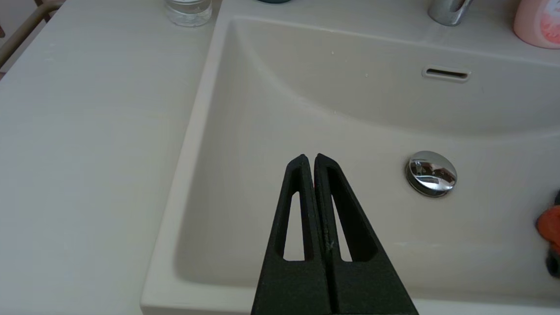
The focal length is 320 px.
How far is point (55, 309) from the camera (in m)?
0.26
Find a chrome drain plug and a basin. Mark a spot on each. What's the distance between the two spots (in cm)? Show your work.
Chrome drain plug: pixel (429, 169), depth ≈ 44.0 cm
Basin: pixel (342, 79), depth ≈ 44.2 cm
Difference across the image ≈ 17.6 cm
Depth difference = 44.2 − 44.0 = 0.2 cm
Total distance = √(difference across the image² + depth difference²) = √(17.6² + 0.2²) = 17.6 cm
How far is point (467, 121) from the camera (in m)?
0.48
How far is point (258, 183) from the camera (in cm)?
37.4
